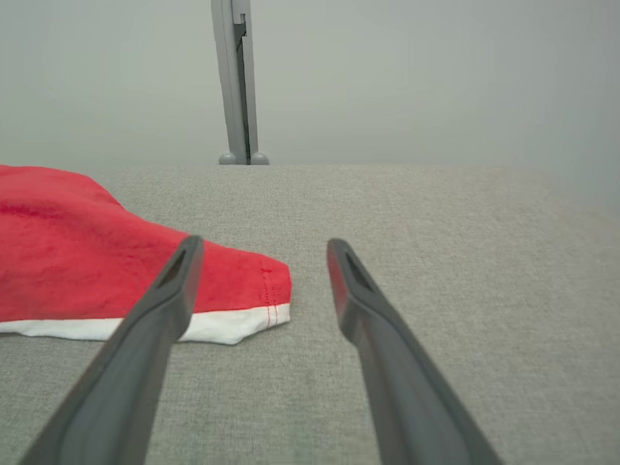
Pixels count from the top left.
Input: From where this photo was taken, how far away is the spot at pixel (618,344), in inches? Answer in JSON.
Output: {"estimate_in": 8.2}
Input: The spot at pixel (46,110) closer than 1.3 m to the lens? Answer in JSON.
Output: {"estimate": true}
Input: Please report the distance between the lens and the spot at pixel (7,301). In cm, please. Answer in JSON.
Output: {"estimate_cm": 17.1}
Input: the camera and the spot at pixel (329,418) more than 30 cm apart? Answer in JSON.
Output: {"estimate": false}
